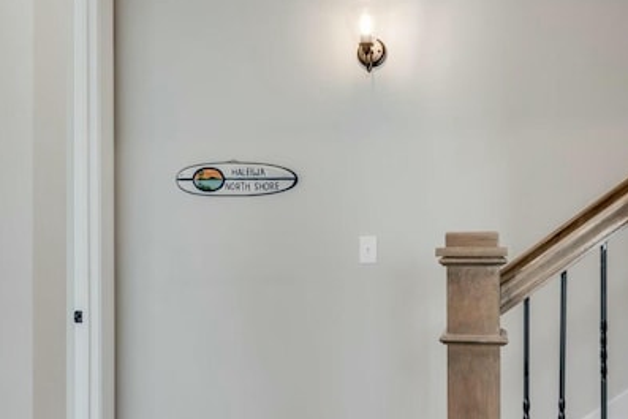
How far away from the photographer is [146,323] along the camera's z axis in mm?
2686

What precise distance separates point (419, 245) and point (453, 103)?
24.7 inches

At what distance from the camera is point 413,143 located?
94.2 inches

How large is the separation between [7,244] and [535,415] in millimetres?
1991

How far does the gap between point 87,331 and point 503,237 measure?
75.8 inches

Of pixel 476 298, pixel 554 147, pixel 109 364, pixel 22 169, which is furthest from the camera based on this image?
pixel 109 364

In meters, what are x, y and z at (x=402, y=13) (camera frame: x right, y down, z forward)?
(0.39, -0.85, 2.45)

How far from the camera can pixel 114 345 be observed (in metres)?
2.69

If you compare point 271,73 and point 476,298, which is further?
point 271,73

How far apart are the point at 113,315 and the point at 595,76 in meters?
2.40

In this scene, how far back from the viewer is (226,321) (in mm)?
2576

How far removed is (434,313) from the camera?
2317 mm

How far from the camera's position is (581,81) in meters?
2.22

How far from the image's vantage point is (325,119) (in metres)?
2.51

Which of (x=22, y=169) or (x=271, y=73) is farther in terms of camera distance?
(x=271, y=73)

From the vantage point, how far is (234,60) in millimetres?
2649

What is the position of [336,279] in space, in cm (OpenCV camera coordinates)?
(10, 31, 245)

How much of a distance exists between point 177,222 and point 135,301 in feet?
1.42

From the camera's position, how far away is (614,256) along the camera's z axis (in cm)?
213

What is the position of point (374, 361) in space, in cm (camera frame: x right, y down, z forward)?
(27, 67, 237)

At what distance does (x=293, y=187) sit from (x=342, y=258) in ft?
1.29

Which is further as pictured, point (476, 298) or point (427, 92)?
point (427, 92)

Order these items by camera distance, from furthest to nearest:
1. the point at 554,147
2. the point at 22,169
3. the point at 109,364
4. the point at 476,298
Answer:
the point at 109,364, the point at 554,147, the point at 22,169, the point at 476,298
